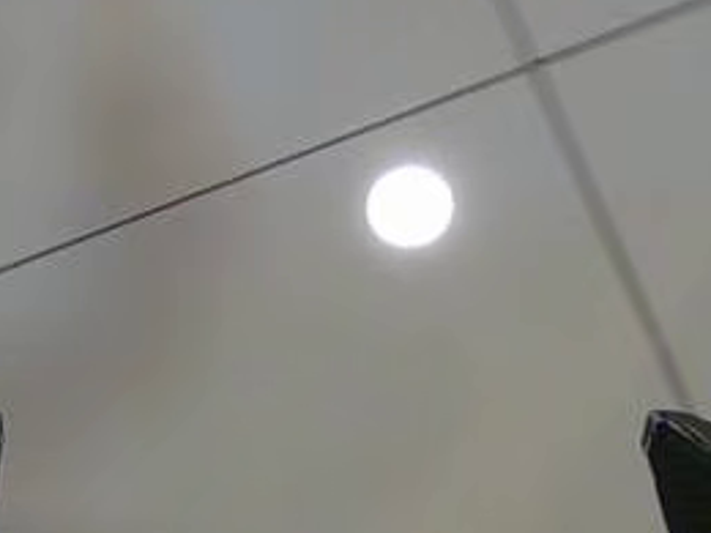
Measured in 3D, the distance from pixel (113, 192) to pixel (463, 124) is 26 centimetres.
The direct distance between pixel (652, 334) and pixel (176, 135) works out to 36 centimetres.
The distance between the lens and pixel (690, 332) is 74 centimetres.
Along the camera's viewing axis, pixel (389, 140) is 80 centimetres out.
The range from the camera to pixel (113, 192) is 81 centimetres.
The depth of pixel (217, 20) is 84 centimetres.
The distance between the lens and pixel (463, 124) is 79 centimetres.
